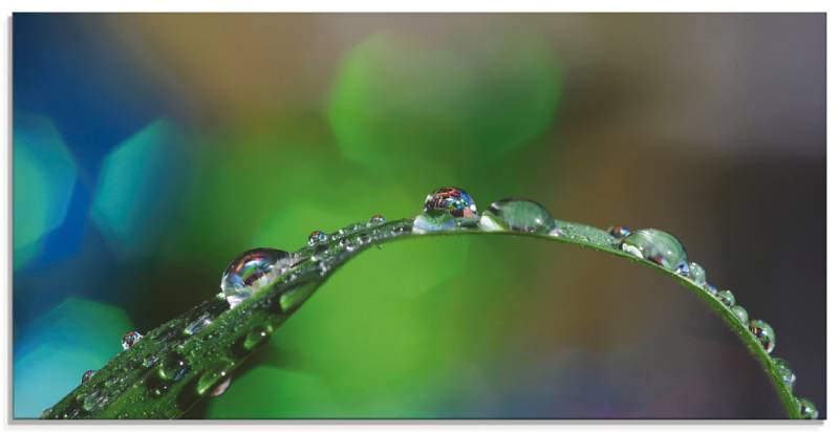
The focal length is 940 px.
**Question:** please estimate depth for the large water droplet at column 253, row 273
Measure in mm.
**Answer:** 52

